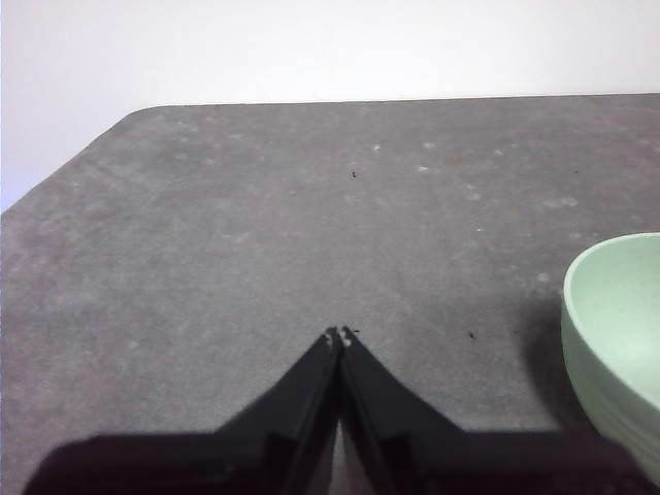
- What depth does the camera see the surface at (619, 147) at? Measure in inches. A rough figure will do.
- I'd say 22 inches.
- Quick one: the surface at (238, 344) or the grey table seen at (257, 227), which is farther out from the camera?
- The grey table seen at (257, 227), by depth.
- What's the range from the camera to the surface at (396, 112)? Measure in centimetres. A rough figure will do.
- Depth: 71 centimetres.
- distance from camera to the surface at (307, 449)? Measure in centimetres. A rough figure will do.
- About 8 centimetres.
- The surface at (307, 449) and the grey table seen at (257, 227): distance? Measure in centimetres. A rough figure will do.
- Estimated: 35 centimetres.
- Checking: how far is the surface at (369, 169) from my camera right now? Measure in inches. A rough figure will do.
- Its depth is about 21 inches.
